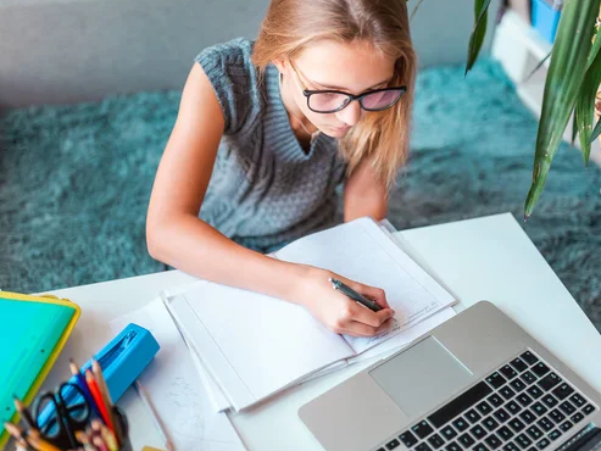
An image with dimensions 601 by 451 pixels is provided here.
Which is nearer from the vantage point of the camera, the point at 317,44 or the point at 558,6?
the point at 317,44

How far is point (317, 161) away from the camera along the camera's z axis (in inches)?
43.6

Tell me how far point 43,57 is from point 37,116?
0.16 metres

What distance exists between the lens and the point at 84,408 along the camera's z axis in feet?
1.82

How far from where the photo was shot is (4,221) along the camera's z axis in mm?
1538

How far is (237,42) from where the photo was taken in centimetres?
102

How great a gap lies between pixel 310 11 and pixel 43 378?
0.53m

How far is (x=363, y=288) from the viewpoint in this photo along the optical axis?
2.59 ft

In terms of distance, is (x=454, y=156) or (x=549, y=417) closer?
(x=549, y=417)

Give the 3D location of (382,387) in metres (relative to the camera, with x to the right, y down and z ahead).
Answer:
(0.09, 0.18, 0.72)

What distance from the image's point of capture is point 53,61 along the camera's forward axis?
1699 millimetres

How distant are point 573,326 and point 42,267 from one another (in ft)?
3.66

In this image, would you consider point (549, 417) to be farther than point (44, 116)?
No

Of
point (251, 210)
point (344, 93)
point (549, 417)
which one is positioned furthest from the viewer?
point (251, 210)

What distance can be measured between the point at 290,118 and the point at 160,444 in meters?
0.56

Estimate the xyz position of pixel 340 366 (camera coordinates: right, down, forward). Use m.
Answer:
(0.05, 0.16, 0.75)

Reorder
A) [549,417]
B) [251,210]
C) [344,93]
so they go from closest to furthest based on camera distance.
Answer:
[549,417]
[344,93]
[251,210]

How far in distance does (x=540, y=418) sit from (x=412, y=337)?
17 cm

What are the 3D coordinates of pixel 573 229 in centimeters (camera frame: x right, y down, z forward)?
(66, 1, 155)

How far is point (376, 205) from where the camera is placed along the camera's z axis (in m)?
1.09

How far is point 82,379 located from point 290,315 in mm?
293

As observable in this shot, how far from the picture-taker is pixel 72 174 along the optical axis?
64.7 inches

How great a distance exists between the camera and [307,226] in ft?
4.08
